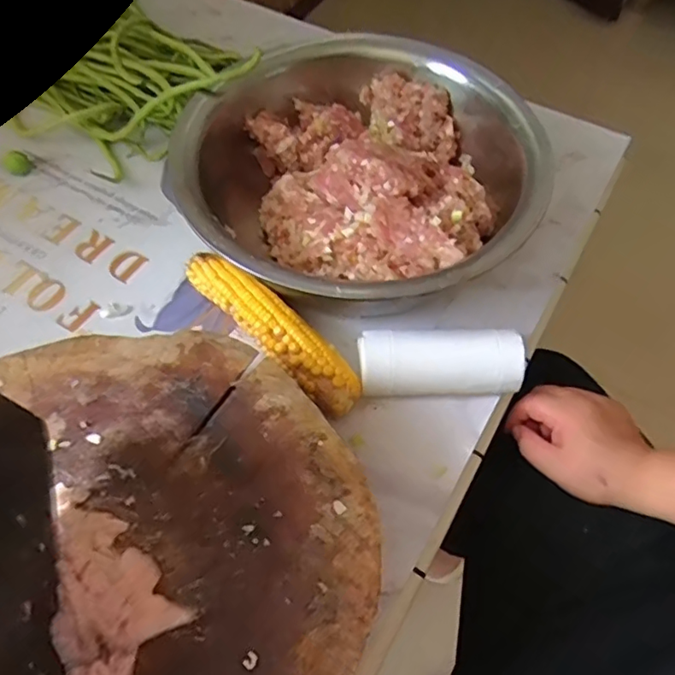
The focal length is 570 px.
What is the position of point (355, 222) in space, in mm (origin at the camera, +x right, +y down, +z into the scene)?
(14, -91, 453)

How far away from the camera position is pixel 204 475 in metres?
0.333

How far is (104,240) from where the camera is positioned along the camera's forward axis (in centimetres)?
54.6

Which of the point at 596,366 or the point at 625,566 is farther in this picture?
the point at 596,366

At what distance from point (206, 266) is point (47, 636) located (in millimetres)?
294

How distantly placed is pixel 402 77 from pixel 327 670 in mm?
508

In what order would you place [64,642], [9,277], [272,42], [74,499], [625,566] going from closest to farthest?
[64,642] < [74,499] < [625,566] < [9,277] < [272,42]

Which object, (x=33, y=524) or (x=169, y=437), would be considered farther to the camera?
(x=169, y=437)

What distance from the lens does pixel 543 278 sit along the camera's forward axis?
0.531m

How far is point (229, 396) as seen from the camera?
14.18 inches

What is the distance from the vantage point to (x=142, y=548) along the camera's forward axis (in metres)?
0.312

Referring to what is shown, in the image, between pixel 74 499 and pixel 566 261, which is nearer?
pixel 74 499

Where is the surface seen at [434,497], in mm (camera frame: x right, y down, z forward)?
(71, 117, 418)

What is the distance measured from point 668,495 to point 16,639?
40.1 cm

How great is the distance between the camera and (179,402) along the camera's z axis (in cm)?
35.7

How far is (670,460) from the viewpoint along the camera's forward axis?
406 millimetres

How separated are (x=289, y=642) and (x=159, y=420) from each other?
0.484ft

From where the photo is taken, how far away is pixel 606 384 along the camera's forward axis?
3.751 feet

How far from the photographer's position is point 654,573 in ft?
1.219

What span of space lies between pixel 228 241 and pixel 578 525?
347 mm

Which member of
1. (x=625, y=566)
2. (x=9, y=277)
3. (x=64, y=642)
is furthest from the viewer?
(x=9, y=277)

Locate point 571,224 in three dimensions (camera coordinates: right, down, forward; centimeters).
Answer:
(22.8, -11.1, 55.8)

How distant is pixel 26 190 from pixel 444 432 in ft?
1.561
